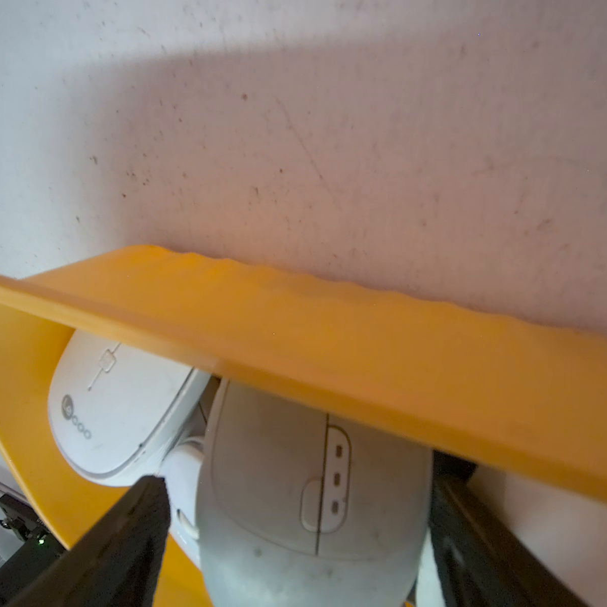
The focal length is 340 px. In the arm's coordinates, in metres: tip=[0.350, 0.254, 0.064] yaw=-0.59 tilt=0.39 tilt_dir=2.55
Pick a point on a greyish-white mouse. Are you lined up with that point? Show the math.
Greyish-white mouse: pixel (308, 505)
Going straight down, the gripper lands at: (313, 497)
Gap right in the image ≈ 0.002 m
Gap up in the image ≈ 0.008 m, after correcting for the viewing angle (in raw pixels, the point is below the landing spot)
Image right, in the arm's axes = (cos(yaw), sin(yaw)) = (cos(-0.59), sin(-0.59)) = (0.831, -0.556)
Image up, in the arm's axes = (-sin(yaw), cos(yaw)) = (0.556, 0.831)
Move = gap right * image right + gap up * image up = 0.002 * (0.831, -0.556) + 0.008 * (0.556, 0.831) = (0.006, 0.006) m
New position = tip + move = (0.350, 0.254) + (0.006, 0.006) = (0.356, 0.260) m
Length of the move = sqrt(0.006^2 + 0.006^2) = 0.008 m
Lined up (within 0.02 m)? 0.008 < 0.02, so yes
